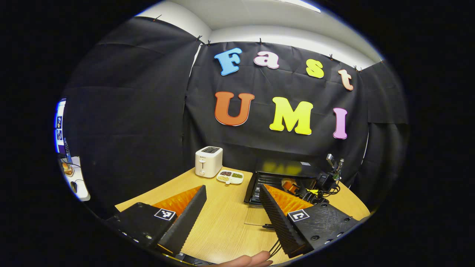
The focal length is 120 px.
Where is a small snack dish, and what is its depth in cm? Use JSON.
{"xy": [230, 176], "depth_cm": 60.8}
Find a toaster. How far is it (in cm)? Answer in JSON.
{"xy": [209, 161], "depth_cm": 56.4}
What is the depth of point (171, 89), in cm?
71.2
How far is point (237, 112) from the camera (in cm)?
81.9
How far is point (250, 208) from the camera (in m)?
0.371
